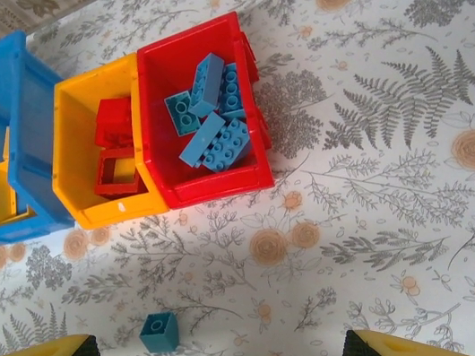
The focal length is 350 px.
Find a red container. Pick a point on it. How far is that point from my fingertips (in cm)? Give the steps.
Where the fingertips would meet: at (221, 348), depth ~ 9.3 cm
Red container: at (167, 62), depth ~ 40.5 cm
Ahead = object depth - fingertip depth = 40.5 - 9.3 = 31.2 cm
Right of the fingertips ~ -5.9 cm
Down from the fingertips ~ -21.3 cm
Straight-line distance = sqrt(ahead**2 + right**2 + down**2) = sqrt(31.2**2 + (-5.9)**2 + (-21.3)**2) = 38.2 cm
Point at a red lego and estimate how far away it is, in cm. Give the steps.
Location: (113, 134)
Opposite edges: (111, 98), (114, 146)
Apparent size = sqrt((114 - 111)**2 + (146 - 98)**2) = 48 px
Physical size ~ 5.8 cm
Distance = focal length * physical size / apparent size = 350 * 5.8 / 48 = 42.3 cm
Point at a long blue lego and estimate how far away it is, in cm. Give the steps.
Location: (191, 156)
Opposite edges: (187, 163), (220, 117)
Apparent size = sqrt((220 - 187)**2 + (163 - 117)**2) = 57 px
Physical size ~ 6.3 cm
Distance = focal length * physical size / apparent size = 350 * 6.3 / 57 = 38.7 cm
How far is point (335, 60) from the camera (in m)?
0.39
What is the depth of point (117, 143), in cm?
44.5
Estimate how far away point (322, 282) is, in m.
0.35
